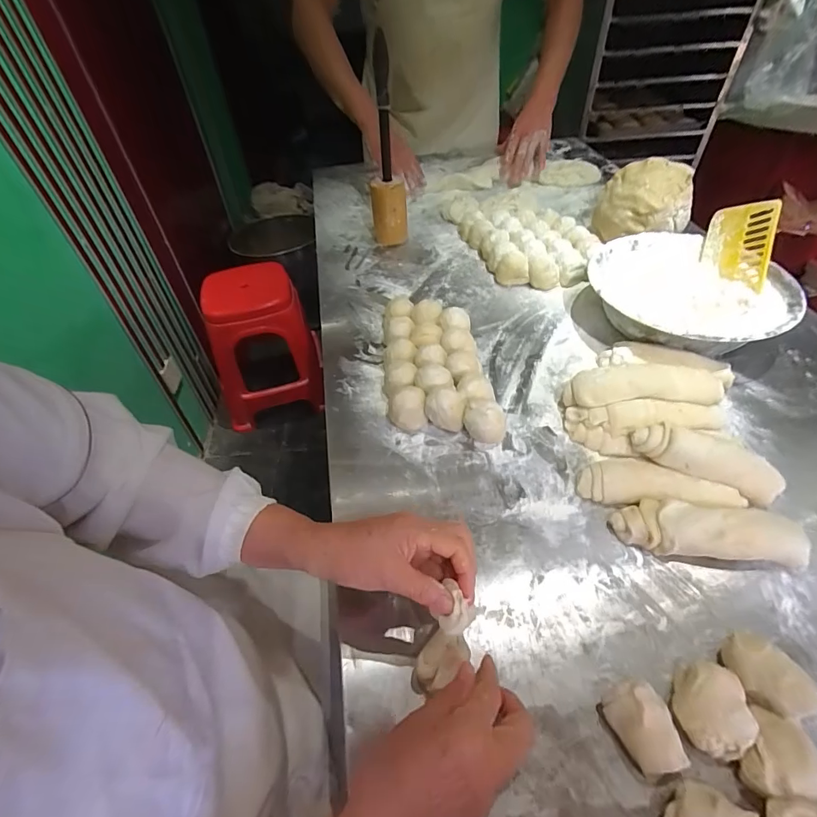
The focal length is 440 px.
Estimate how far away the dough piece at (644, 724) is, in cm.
34.4
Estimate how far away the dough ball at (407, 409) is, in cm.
57.6
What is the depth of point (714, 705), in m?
0.339
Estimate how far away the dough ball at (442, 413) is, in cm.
56.6
